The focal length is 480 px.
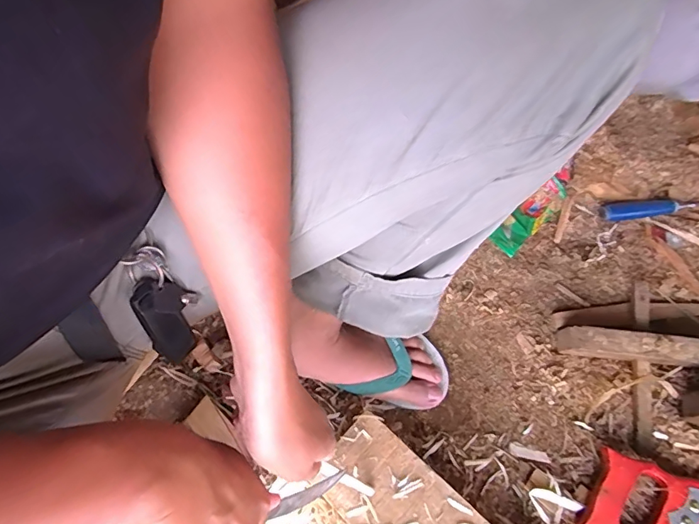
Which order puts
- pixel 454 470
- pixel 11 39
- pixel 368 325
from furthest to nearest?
pixel 454 470 > pixel 368 325 > pixel 11 39

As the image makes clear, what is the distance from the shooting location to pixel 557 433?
21.69 inches

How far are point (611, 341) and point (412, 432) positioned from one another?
251 millimetres

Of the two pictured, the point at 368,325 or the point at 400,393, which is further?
the point at 400,393

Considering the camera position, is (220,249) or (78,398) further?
(78,398)

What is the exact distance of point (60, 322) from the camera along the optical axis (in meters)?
0.305

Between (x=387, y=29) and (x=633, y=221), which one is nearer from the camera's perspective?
(x=387, y=29)

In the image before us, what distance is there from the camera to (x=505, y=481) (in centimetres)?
52.7

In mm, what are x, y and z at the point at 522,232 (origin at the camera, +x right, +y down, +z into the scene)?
(229, -40, 635)

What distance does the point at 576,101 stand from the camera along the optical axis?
277 mm

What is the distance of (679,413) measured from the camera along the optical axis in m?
0.546

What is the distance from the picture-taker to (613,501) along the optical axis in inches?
19.61

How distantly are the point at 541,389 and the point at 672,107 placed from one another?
535 millimetres

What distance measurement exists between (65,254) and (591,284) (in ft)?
1.968

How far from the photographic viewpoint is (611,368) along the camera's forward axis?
0.585 m

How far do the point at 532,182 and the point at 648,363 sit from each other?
1.192 feet

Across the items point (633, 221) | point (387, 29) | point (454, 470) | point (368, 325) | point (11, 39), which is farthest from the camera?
point (633, 221)

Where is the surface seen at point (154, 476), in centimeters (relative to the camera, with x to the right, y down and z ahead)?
(-11.2, 12.4, 27.3)

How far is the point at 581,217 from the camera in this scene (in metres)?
0.676

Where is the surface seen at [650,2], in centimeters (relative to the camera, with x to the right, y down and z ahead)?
(16.8, -14.5, 26.9)

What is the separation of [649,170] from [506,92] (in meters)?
0.550

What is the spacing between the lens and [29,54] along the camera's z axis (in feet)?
0.481
